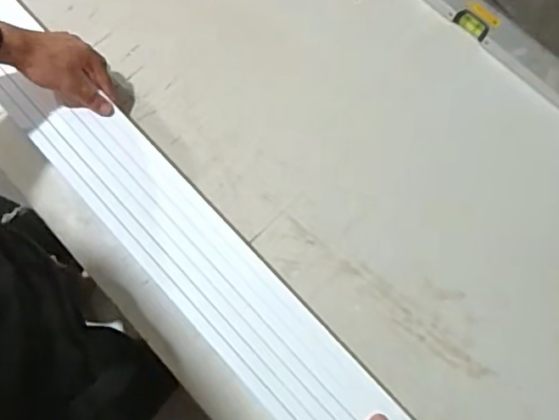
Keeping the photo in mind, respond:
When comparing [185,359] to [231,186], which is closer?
[185,359]

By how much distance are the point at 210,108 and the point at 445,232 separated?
0.359 metres

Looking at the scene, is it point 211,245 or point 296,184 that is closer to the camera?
point 211,245

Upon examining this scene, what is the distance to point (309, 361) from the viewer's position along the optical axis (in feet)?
2.097

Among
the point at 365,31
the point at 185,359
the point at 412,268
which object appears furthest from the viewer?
the point at 365,31

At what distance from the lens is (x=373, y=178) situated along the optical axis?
0.762 metres

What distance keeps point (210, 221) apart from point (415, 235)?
0.894 ft

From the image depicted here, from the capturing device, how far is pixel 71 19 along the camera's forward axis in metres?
0.761

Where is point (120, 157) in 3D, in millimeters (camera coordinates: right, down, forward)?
(-203, -67, 675)

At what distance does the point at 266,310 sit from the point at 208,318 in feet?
0.227

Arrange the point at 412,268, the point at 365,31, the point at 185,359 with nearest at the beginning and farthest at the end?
the point at 185,359 < the point at 412,268 < the point at 365,31

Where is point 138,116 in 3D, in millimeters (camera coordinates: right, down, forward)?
(-197, -131, 741)

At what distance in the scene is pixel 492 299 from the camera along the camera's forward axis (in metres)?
0.728

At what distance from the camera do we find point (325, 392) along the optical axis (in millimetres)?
628

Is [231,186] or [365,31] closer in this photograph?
[231,186]

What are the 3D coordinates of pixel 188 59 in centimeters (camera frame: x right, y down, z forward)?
(-13.3, -21.9, 77.1)

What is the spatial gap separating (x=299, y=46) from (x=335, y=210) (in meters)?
0.256

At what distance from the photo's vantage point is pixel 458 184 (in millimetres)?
766

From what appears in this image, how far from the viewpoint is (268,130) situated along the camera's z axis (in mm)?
764

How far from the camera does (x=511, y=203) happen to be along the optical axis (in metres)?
0.758

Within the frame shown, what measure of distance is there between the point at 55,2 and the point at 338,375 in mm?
656

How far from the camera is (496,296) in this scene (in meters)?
0.729

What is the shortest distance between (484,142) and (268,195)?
1.024 feet
